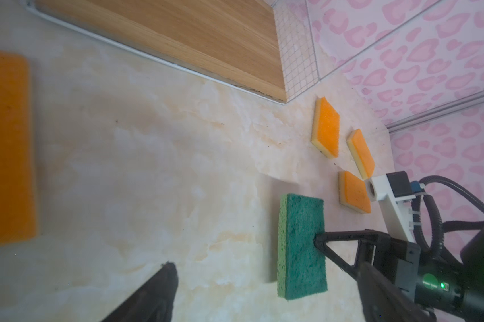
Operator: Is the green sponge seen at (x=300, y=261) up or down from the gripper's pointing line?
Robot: It's down.
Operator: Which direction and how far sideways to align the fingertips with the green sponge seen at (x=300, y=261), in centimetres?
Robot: Around 5 centimetres to the right.
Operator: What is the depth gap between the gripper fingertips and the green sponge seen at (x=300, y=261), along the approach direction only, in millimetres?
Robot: Still 99 millimetres.
